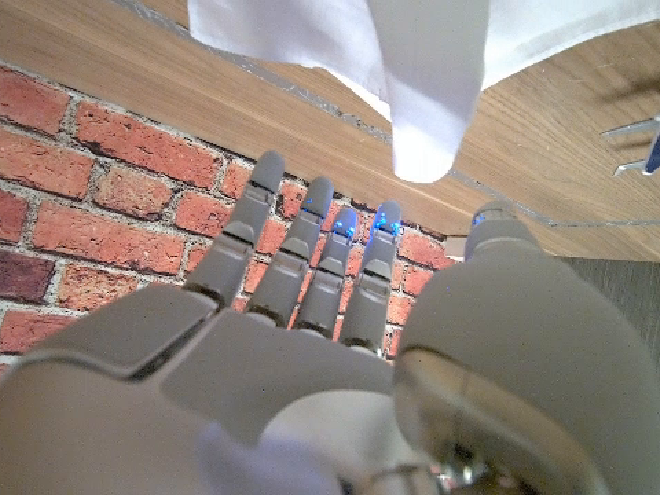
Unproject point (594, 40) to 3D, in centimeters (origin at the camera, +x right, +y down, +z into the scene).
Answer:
(13.9, -10.0, 16.1)

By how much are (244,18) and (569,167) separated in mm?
302

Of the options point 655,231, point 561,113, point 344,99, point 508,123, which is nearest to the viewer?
point 561,113

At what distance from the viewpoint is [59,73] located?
0.39 metres

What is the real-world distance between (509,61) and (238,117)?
29.4cm

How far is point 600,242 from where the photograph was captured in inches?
18.81

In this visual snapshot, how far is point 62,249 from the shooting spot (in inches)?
16.66

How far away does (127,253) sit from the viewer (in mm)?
455

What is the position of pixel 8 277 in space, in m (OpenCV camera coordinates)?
(-0.413, 0.036, 0.402)

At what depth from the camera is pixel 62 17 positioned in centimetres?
27.1

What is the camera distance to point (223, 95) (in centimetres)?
33.0

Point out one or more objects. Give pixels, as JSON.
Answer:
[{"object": "handkerchief", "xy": [442, 57]}]

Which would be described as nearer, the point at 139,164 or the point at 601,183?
the point at 601,183

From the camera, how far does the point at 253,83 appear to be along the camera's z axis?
0.29 meters

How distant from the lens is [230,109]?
1.180 feet

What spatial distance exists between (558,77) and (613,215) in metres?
0.27

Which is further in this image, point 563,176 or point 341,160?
point 341,160

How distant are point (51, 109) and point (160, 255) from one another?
216 mm
